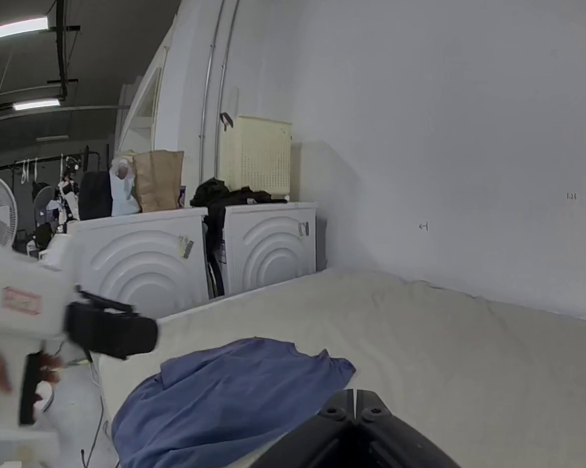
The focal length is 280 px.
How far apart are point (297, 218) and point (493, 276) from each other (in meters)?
0.988

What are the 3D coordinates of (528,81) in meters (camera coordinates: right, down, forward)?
(0.875, -0.666, 0.745)

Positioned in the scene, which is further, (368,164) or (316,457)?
(368,164)

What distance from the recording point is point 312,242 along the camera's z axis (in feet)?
5.122

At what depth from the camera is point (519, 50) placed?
0.746m

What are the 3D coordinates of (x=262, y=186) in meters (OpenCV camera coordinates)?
(-0.179, -0.268, 1.592)

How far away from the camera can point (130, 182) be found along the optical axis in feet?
3.305

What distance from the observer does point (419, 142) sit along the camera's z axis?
1.173 meters

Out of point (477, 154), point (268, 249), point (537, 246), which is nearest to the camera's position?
point (537, 246)

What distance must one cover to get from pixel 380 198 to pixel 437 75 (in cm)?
67.9

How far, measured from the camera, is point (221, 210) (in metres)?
1.205

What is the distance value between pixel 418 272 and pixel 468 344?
0.668 metres

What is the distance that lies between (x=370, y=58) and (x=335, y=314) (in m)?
1.363

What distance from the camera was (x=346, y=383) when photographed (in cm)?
48.4

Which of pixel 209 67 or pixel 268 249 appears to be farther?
pixel 209 67

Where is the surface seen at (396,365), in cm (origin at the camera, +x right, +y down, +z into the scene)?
(21.4, 28.3, 52.5)

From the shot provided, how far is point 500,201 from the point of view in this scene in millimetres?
900

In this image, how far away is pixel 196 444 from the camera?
34.9 centimetres

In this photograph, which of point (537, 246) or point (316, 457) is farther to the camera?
point (537, 246)

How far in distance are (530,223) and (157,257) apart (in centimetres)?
144.4

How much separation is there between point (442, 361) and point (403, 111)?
1.156 m

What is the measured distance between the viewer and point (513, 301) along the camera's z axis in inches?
33.70

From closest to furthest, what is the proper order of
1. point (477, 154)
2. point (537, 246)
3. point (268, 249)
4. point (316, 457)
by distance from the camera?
point (316, 457) < point (537, 246) < point (477, 154) < point (268, 249)
